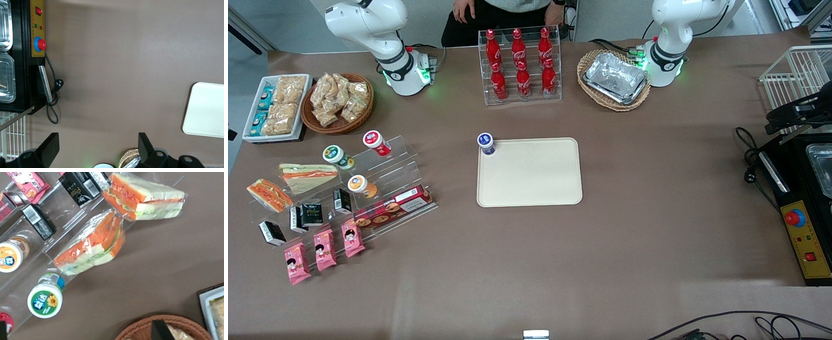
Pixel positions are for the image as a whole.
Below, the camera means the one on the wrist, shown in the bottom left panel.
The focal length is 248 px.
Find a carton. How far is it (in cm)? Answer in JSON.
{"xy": [82, 187], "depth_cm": 45.4}
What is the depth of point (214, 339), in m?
0.616
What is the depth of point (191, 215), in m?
0.618
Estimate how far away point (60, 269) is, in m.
0.455
